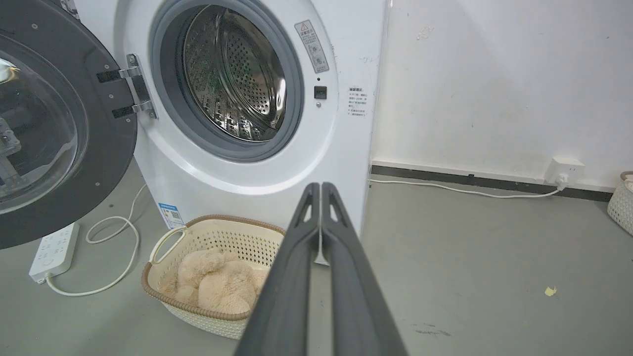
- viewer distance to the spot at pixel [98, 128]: 19 in
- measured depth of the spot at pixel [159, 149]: 23 in
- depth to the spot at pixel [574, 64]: 27 in
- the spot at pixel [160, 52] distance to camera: 19 in
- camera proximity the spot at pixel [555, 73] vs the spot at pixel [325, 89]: The spot at pixel [325, 89]
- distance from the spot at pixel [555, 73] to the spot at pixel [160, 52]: 43 in
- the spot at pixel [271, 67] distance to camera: 28 in
